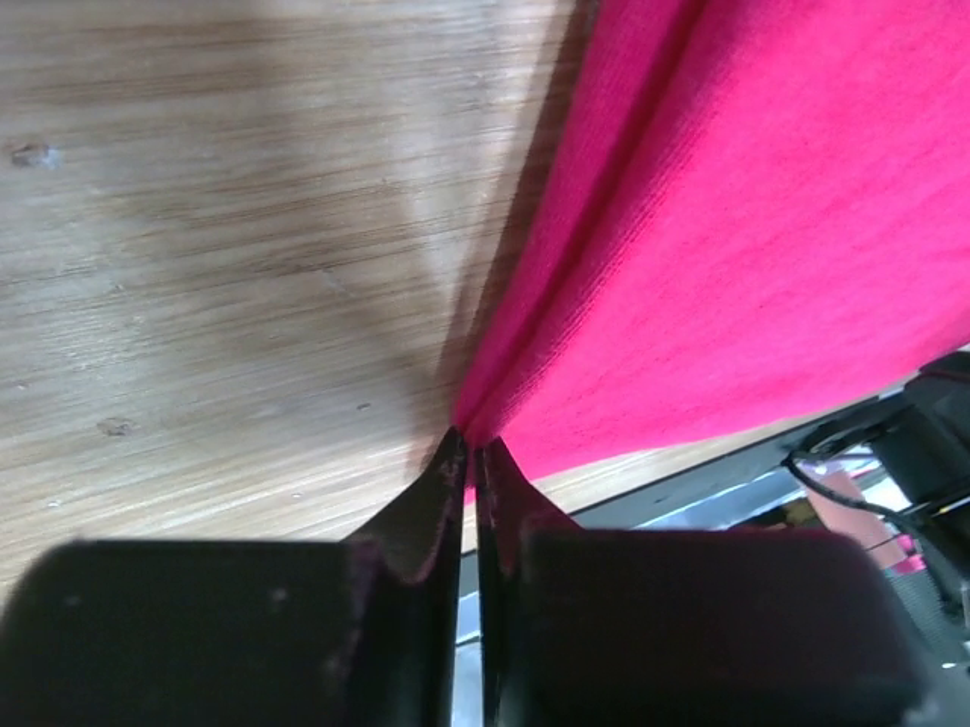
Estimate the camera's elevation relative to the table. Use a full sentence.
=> The camera is 5.6 centimetres above the table.
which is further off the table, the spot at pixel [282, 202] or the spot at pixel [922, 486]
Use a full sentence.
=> Of the spot at pixel [282, 202] and the spot at pixel [922, 486], the spot at pixel [922, 486] is higher.
